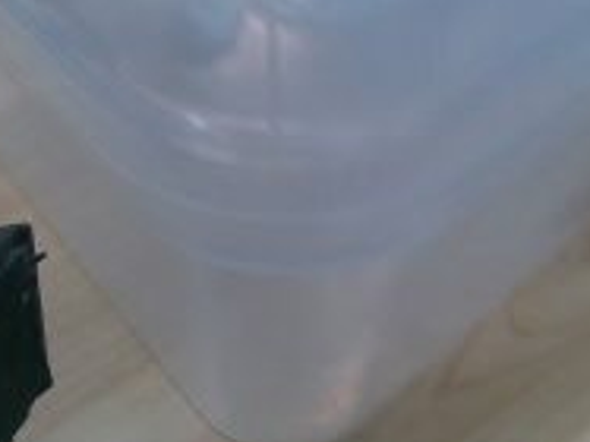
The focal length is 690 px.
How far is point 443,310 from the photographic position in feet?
0.66

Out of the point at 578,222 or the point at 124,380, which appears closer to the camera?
the point at 124,380

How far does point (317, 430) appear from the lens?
0.577 ft

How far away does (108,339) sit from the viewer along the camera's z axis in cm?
19.2

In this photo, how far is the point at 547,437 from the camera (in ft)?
0.59

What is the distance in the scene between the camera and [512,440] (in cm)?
17.9

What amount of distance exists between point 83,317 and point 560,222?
5.99 inches

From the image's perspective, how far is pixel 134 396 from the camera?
18.2 centimetres

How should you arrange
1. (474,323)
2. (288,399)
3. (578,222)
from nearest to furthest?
(288,399), (474,323), (578,222)

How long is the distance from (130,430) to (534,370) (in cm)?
11.1

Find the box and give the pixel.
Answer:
(364, 71)

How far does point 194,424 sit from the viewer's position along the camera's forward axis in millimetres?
178

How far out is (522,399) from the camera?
18.7 cm

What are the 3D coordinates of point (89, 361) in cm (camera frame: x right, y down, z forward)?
(-5.7, 3.9, 18.8)

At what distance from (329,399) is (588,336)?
8.1cm

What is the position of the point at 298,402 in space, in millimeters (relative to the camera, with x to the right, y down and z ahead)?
(1, 46, 173)

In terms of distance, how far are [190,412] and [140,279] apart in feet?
0.12
